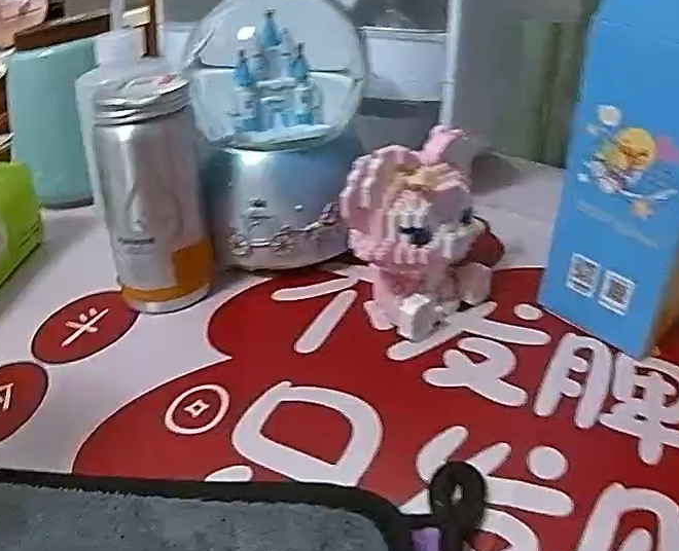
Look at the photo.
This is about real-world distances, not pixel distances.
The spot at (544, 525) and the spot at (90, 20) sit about 44.4 centimeters from each other.
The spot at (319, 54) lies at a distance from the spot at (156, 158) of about 9.6 centimeters.
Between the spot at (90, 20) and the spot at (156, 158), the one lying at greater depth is the spot at (90, 20).
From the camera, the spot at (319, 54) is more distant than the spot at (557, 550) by 12.3 centimeters.
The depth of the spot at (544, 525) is 19.9 centimeters.
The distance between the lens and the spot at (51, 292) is 34.9 centimeters.
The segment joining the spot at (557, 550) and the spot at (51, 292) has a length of 30.5 centimeters.
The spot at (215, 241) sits 33.2 centimeters from the camera.
